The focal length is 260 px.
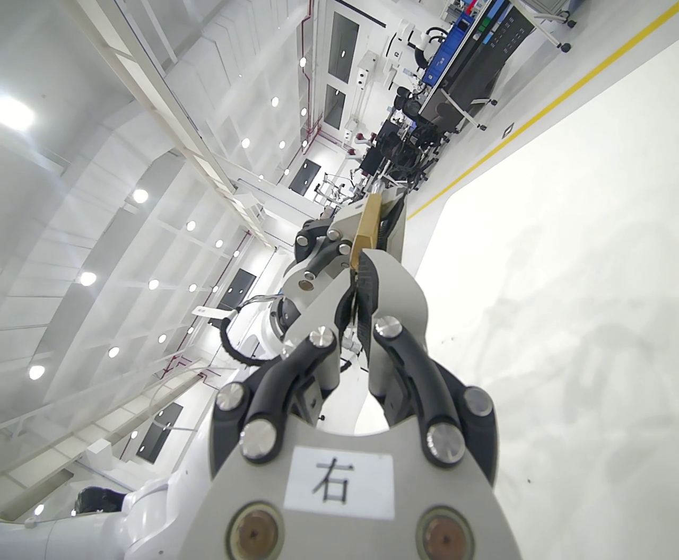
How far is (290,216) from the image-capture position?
5596 millimetres

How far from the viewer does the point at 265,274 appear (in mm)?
6334

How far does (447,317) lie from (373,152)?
4857 mm

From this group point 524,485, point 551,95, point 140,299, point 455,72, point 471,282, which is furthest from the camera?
point 140,299

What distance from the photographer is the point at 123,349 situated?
4.46 m

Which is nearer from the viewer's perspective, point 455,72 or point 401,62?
point 455,72

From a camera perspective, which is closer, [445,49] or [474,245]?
[474,245]

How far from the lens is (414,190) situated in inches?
188.73

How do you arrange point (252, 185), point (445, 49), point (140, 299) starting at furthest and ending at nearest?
1. point (252, 185)
2. point (140, 299)
3. point (445, 49)

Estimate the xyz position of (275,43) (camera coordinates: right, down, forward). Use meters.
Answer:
(-1.166, -4.113, 4.409)

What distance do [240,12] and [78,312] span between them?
5.02 metres

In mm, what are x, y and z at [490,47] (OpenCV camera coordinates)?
(1379, -1994, 2138)

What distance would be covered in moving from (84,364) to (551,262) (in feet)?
19.03

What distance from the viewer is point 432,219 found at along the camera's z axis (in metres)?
3.02

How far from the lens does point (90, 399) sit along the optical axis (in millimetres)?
4026

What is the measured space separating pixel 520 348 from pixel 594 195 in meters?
0.17

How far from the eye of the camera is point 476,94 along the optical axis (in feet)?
8.49

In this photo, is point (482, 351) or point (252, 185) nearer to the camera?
point (482, 351)

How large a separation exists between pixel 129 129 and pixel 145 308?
3.21 meters

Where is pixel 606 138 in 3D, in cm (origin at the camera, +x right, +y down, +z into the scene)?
(29.2, -14.0, 24.9)

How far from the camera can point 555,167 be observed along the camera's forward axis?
0.31 metres

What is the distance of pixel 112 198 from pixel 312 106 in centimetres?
526.0

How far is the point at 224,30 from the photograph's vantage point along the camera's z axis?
346.0 cm
